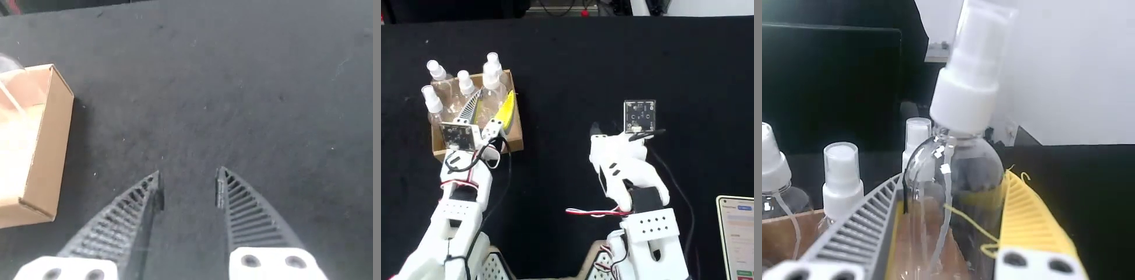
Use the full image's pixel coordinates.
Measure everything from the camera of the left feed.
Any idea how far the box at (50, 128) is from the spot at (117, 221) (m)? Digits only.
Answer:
0.184
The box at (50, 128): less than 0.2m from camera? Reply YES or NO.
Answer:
NO
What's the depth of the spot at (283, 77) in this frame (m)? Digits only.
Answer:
0.282
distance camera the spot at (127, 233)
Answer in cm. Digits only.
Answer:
9.2
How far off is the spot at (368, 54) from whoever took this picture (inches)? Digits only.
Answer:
11.0
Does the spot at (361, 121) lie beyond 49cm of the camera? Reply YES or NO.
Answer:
NO
